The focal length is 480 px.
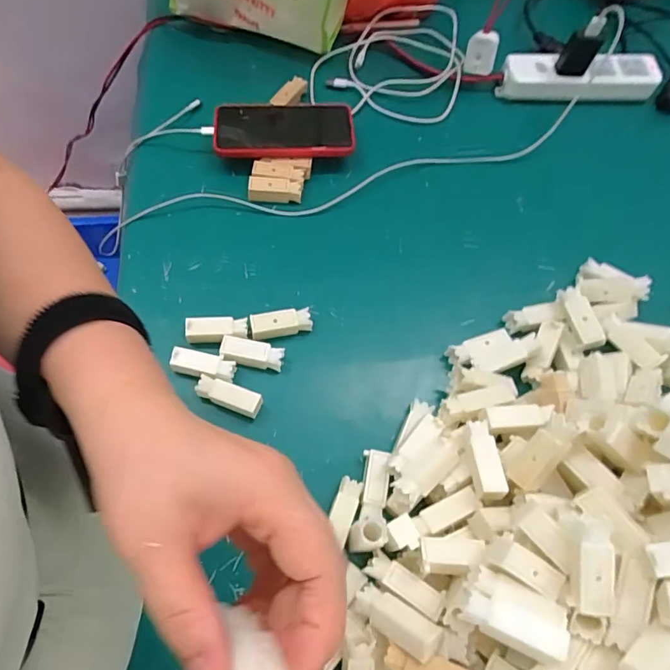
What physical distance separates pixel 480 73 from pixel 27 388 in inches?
26.77

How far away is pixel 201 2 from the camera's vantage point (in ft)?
2.200

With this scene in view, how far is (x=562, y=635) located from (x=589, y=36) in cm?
64.7

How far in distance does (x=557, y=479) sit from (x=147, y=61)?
0.787 m

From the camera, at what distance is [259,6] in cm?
65.9

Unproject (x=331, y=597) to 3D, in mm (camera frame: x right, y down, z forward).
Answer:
(-2, 87, 156)

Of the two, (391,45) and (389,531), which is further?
(391,45)

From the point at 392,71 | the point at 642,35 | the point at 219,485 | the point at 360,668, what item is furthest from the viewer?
the point at 642,35

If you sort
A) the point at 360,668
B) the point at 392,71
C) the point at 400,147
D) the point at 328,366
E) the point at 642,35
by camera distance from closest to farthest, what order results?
the point at 360,668
the point at 328,366
the point at 400,147
the point at 392,71
the point at 642,35

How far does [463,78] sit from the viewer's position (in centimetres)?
68.2

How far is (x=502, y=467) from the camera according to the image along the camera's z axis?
39.4cm

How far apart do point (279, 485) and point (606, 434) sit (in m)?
0.295

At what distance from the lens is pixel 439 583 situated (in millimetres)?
384

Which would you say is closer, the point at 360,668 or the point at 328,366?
the point at 360,668

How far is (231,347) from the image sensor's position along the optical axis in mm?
466

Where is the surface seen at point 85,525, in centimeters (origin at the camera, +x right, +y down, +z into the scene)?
(-14.1, 10.7, 25.0)

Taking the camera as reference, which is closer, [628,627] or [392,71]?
[628,627]

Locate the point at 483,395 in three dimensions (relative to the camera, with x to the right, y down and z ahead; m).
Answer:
(0.129, 0.055, 0.451)

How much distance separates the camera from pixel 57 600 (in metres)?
0.233

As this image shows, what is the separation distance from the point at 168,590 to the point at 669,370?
49.3 centimetres

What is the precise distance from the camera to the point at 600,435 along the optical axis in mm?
373

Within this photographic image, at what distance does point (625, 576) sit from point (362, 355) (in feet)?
0.885

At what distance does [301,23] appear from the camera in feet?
2.159
